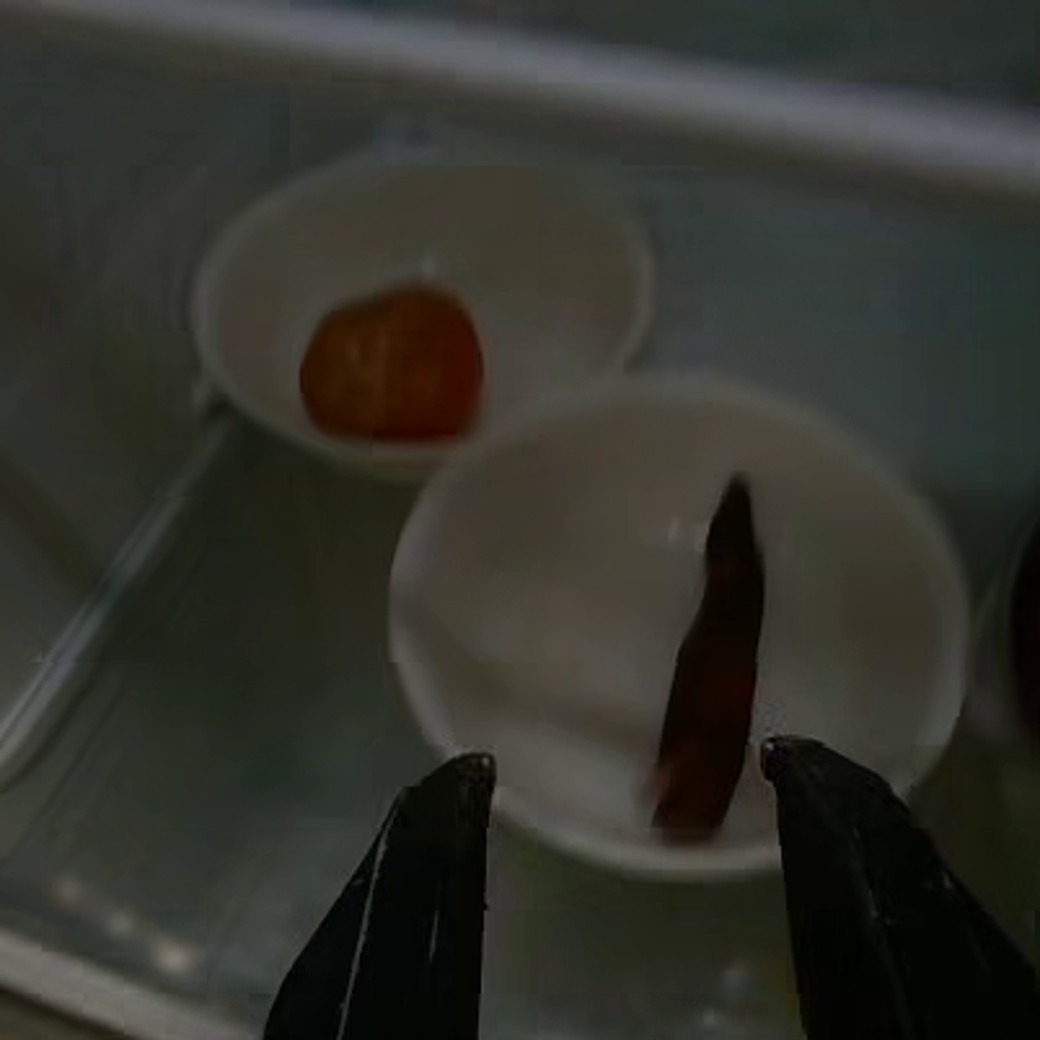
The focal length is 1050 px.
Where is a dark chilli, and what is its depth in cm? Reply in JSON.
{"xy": [710, 645], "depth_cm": 28.1}
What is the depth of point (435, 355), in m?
0.321
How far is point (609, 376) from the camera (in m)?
0.329
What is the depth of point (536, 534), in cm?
30.0
